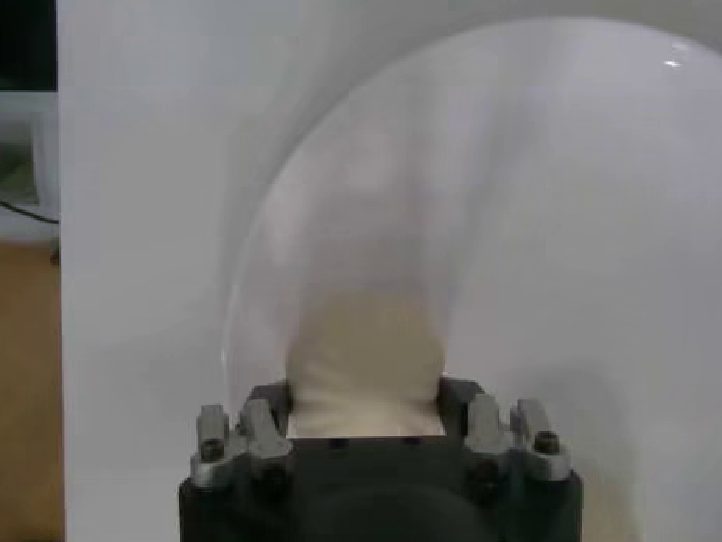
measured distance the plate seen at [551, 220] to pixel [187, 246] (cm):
18.6
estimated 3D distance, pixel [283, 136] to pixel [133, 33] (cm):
9.4
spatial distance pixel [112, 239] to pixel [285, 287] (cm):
9.5
